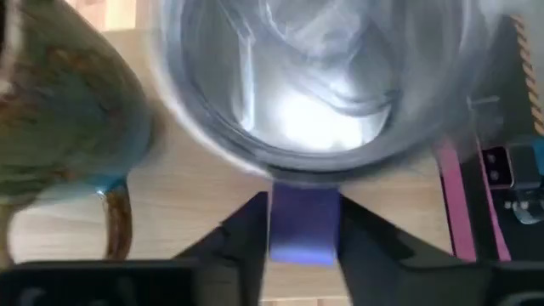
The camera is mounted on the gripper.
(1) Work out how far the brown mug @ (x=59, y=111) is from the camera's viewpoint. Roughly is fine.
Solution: about 10 centimetres
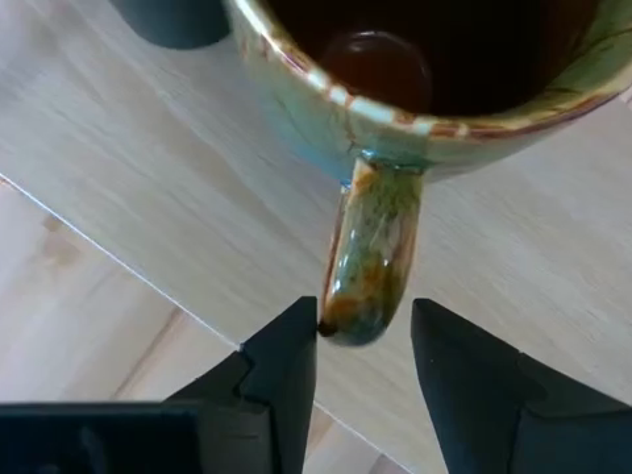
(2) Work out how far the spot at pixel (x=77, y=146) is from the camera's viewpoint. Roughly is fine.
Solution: about 21 centimetres
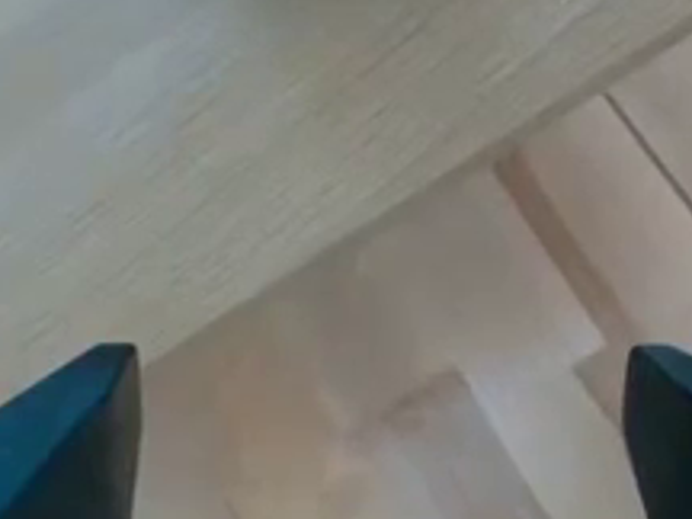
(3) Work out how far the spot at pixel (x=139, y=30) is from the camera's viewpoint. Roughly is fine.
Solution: about 22 centimetres
